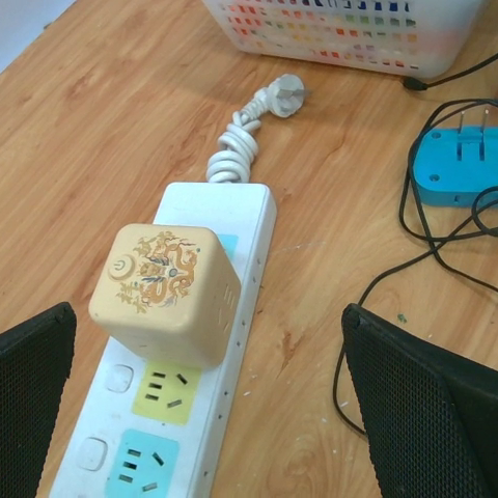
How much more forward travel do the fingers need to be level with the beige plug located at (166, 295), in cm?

3 cm or so.

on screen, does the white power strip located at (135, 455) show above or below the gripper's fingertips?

In the image, the white power strip located at (135, 455) is below the gripper's fingertips.

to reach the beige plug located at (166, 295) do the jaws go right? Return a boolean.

False

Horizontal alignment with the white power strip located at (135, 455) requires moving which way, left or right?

That's left.

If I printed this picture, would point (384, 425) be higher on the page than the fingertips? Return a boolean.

False.

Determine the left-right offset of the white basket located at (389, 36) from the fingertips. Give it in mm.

That's 121 mm right.

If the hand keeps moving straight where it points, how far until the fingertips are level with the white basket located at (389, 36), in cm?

Approximately 23 cm.

